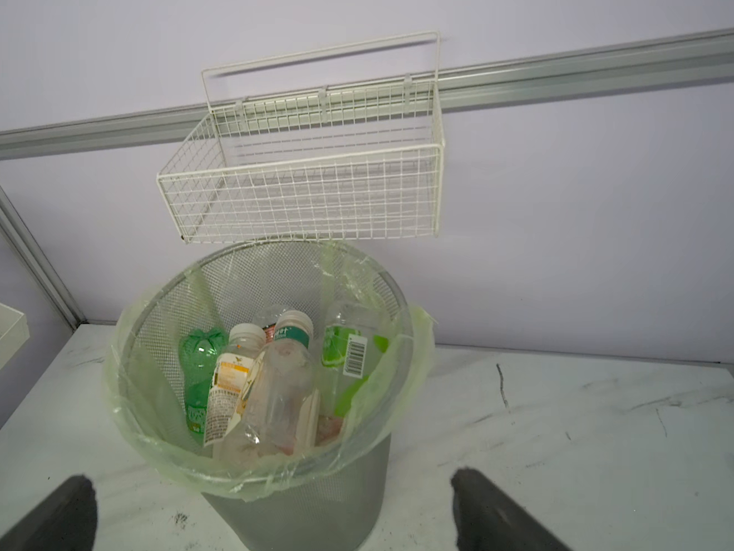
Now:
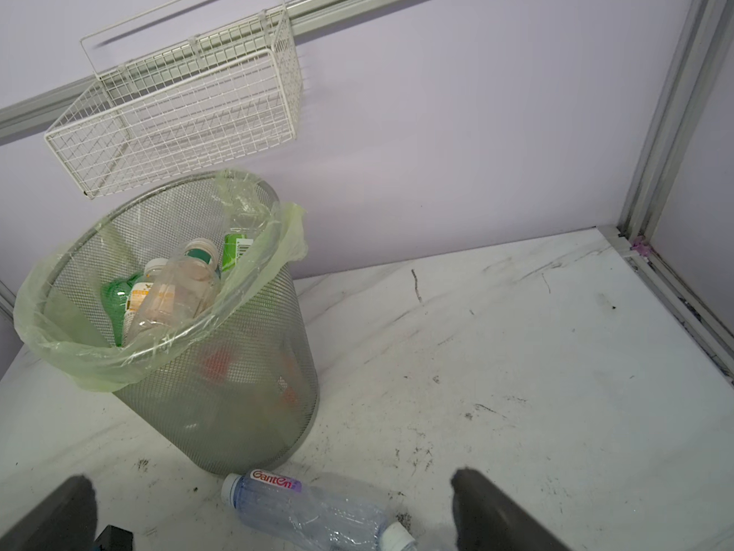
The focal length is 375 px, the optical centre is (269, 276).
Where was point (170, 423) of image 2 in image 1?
[240, 521]
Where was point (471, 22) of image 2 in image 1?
[643, 128]
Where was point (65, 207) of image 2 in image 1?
[139, 221]
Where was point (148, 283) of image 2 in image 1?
[239, 359]
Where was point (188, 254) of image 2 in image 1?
[287, 333]
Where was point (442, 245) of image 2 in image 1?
[533, 343]
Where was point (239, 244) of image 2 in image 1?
[351, 341]
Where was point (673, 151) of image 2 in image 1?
out of view
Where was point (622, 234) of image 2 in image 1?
out of view
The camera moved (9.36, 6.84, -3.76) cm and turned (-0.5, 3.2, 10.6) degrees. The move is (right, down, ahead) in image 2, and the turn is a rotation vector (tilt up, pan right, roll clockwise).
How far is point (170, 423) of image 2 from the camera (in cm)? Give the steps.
In image 1: (240, 521)
Lens distortion: small, but non-square pixels can throw off triangulation
Depth by eye ≈ 37.6 cm
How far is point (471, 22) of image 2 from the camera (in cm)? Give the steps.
In image 1: (643, 128)
Lens distortion: small, but non-square pixels can throw off triangulation
Depth by eye ≈ 44.4 cm
